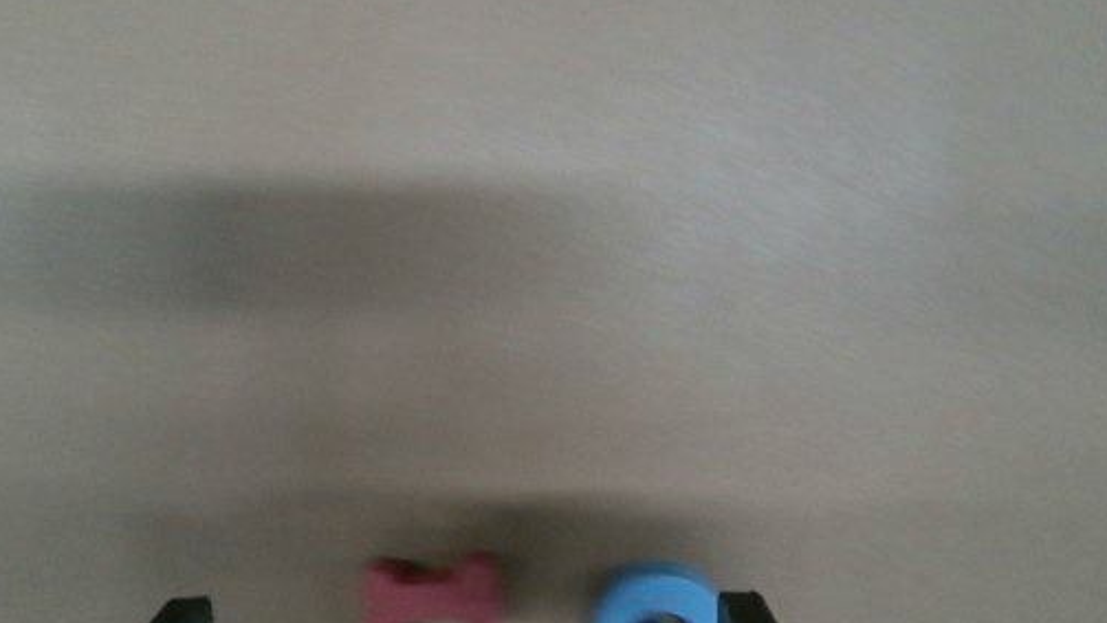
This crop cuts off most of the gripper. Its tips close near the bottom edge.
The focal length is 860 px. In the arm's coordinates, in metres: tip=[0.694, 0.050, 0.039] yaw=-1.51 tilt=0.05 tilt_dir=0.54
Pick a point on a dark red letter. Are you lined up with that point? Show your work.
Dark red letter: at (434, 593)
Going straight down, the gripper lands at: (483, 525)
Gap right in the picture ≈ -0.011 m
Gap up in the picture ≈ -0.013 m
Picture right, in the arm's axes = (cos(yaw), sin(yaw)) = (cos(-1.51), sin(-1.51)) = (0.061, -0.998)
Picture up, in the arm's axes = (-sin(yaw), cos(yaw)) = (0.998, 0.061)
Move = gap right · picture right + gap up · picture up = -0.011 · (0.061, -0.998) + (-0.013) · (0.998, 0.061) = (-0.014, 0.010) m
Target = tip + move = (0.694, 0.050) + (-0.014, 0.010) = (0.680, 0.060) m
Length of the move = √((-0.014)² + 0.010²) = 0.017 m
Lined up (within 0.02 m)? 0.017 < 0.02, so yes
